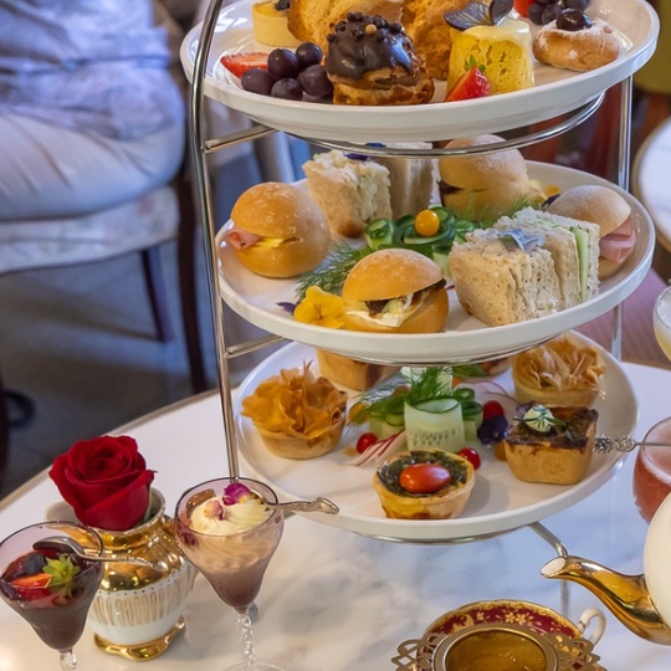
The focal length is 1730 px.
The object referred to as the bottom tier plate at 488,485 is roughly 23.5 centimeters long.
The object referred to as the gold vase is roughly 10.3 centimeters long.
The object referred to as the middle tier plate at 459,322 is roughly 24.5 centimeters long.
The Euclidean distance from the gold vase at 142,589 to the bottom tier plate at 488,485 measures 22.9 centimeters.
